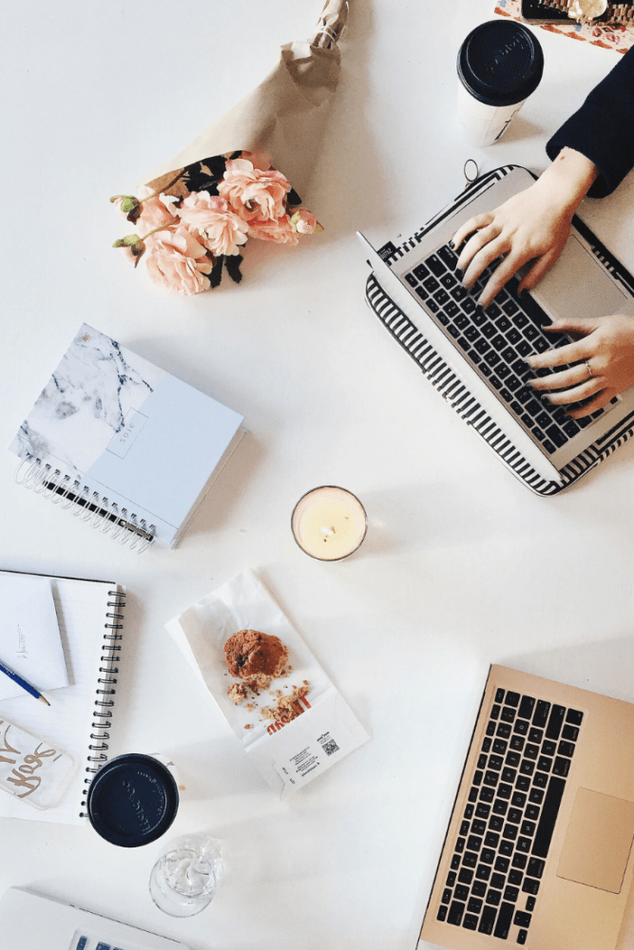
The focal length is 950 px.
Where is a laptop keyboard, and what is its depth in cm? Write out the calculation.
Location: (510, 816)
Opposite edges: (480, 932), (539, 700)
Apparent span = sqrt((539 - 480)^2 + (932 - 700)^2) = 239 px
True span ≈ 24.4 cm
Depth = focal length * true span / apparent span = 950 * 24.4 / 239 = 97.0 cm
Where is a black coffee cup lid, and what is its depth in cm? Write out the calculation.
Location: (132, 800)
Opposite edges: (106, 840), (158, 761)
Apparent span = sqrt((158 - 106)^2 + (840 - 761)^2) = 95 px
True span ≈ 9.8 cm
Depth = focal length * true span / apparent span = 950 * 9.8 / 95 = 98.0 cm
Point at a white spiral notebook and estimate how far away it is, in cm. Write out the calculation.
Location: (123, 442)
Opposite edges: (39, 396), (208, 487)
Apparent span = sqrt((208 - 39)^2 + (487 - 396)^2) = 192 px
True span ≈ 21.1 cm
Depth = focal length * true span / apparent span = 950 * 21.1 / 192 = 104.4 cm
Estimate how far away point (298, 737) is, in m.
1.036
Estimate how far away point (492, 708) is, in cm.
97.0
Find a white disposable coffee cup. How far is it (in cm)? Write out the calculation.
Location: (496, 77)
Opposite edges: (475, 144), (512, 20)
Apparent span = sqrt((512 - 475)^2 + (144 - 20)^2) = 129 px
True span ≈ 12.9 cm
Depth = focal length * true span / apparent span = 950 * 12.9 / 129 = 95.0 cm
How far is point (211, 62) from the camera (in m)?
1.060
